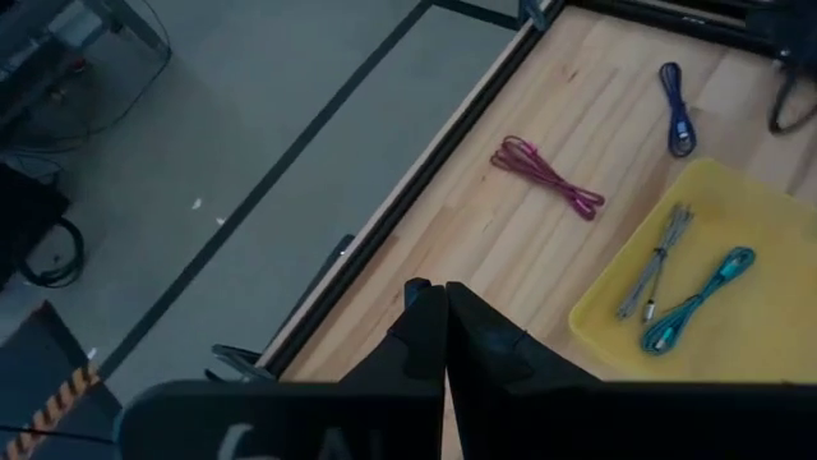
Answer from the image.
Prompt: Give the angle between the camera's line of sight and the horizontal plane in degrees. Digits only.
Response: 63

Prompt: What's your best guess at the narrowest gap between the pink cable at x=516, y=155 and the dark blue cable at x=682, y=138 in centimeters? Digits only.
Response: 11.2

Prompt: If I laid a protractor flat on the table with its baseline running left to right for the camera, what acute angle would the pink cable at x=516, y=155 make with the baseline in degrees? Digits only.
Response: 43

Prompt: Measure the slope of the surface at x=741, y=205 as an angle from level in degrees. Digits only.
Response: 10

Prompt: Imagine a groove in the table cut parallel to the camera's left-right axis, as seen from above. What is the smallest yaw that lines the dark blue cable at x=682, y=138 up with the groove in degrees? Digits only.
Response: 82

